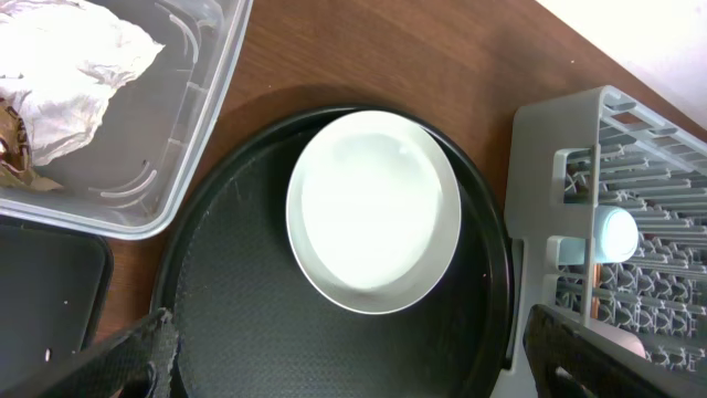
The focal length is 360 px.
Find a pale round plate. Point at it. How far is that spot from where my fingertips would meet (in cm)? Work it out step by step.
Where the fingertips would meet: at (351, 327), depth ≈ 9.5 cm
Pale round plate: at (373, 205), depth ≈ 35.2 cm
Forward = object depth − fingertip depth = 35.2 − 9.5 = 25.7 cm
Right of the fingertips ≈ 1.9 cm
Down from the fingertips ≈ -2.9 cm
Total distance = √(forward² + right² + down²) = √(25.7² + 1.9² + (-2.9)²) = 25.9 cm
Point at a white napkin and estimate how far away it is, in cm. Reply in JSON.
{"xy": [74, 51], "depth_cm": 22.3}
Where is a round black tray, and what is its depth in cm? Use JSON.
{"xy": [273, 344], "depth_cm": 30.0}
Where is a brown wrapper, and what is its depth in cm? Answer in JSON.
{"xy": [18, 176], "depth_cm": 20.0}
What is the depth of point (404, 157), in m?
0.370
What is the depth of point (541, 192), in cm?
40.6
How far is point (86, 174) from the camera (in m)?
0.244
